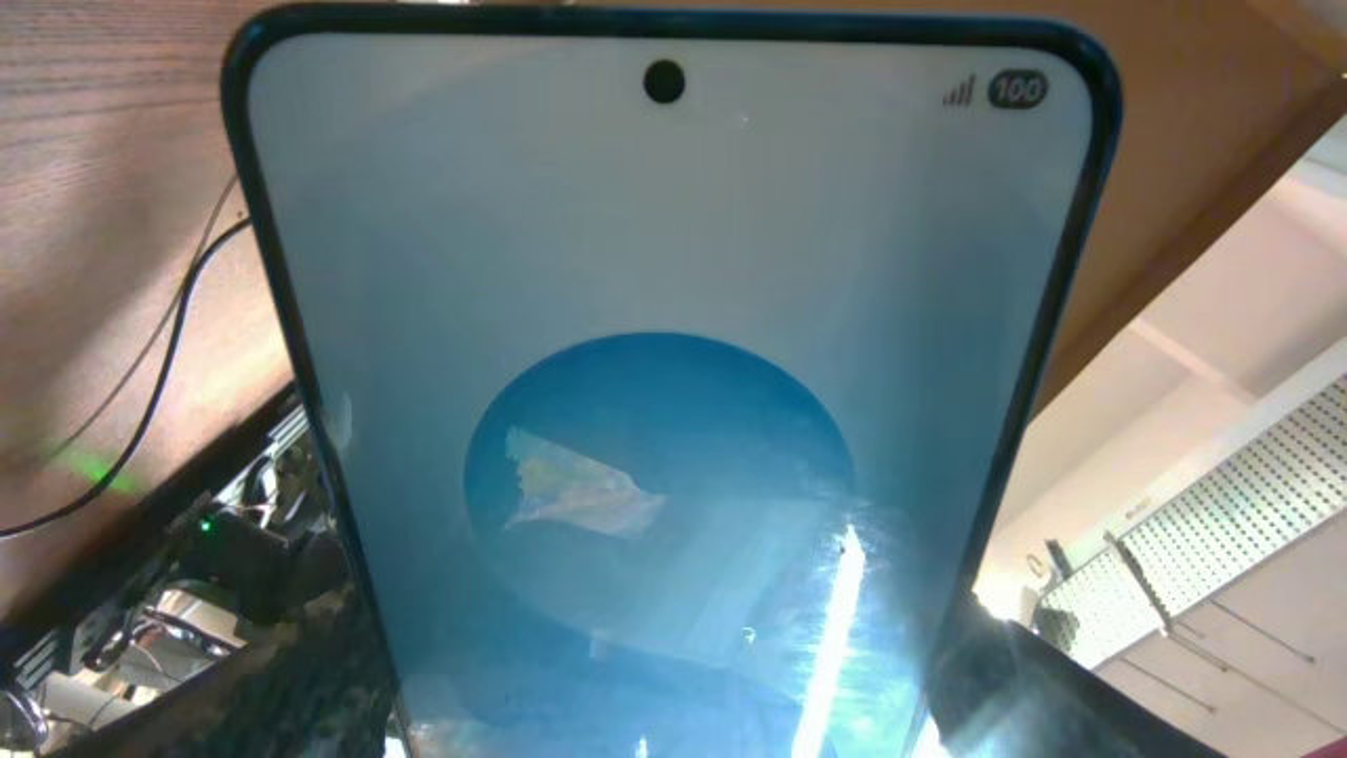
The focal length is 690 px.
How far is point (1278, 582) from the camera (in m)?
1.988
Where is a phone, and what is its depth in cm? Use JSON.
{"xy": [670, 241], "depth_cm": 6.6}
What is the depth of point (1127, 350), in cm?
259.9
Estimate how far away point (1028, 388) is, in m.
0.072
